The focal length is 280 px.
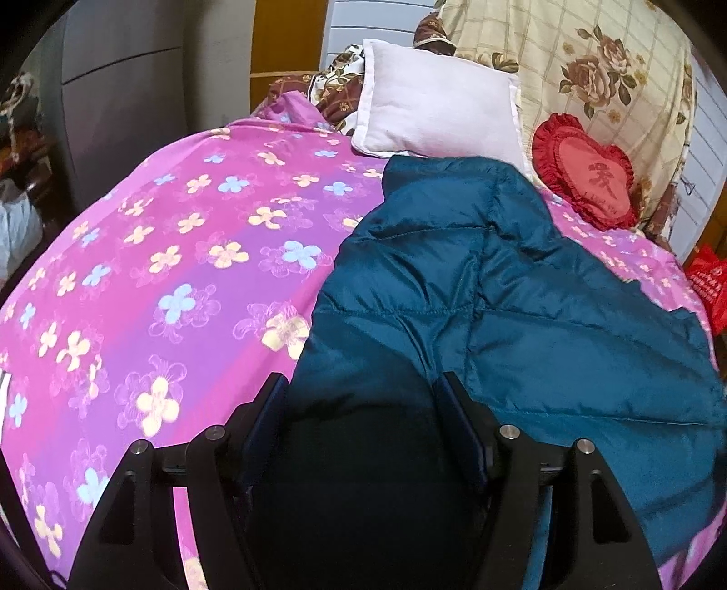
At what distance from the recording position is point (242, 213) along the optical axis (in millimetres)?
289

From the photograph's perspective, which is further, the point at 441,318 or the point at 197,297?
the point at 197,297

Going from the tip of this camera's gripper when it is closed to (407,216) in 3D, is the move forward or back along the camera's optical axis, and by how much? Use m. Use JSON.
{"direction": "forward", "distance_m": 0.025}

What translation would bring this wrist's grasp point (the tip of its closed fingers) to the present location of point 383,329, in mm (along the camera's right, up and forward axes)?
(10, 23, 2)

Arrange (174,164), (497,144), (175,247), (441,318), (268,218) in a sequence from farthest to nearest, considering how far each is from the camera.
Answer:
(497,144) → (174,164) → (268,218) → (175,247) → (441,318)

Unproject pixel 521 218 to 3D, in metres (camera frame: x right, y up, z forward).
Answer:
(0.101, 0.055, 0.153)

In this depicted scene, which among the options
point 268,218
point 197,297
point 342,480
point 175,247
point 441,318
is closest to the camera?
point 342,480

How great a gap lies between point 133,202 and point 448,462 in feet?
1.563

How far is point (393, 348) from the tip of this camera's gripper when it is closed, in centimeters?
2.0

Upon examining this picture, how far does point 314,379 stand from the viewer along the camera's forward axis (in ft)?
0.388

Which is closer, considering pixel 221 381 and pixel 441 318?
pixel 441 318

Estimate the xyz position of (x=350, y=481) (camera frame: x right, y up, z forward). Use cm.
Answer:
(-0.5, -6.3, 8.5)

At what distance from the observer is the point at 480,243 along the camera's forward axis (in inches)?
5.66

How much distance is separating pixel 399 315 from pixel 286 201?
0.250 metres

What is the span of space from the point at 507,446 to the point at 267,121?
689 mm

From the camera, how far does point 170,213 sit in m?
0.280

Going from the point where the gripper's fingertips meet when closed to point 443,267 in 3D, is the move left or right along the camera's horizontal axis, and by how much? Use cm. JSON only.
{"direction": "right", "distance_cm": 4.1}

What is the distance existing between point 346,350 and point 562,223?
532 millimetres

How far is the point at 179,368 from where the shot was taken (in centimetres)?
16.1

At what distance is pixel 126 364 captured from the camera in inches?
5.98

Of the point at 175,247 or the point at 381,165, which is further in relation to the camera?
the point at 381,165

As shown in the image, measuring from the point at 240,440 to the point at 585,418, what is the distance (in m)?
0.150

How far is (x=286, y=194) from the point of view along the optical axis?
32.8 cm

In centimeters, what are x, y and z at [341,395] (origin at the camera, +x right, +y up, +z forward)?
(-0.9, -3.8, 11.2)

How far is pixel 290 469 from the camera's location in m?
0.089

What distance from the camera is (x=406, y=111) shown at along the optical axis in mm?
454

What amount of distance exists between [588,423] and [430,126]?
542 mm
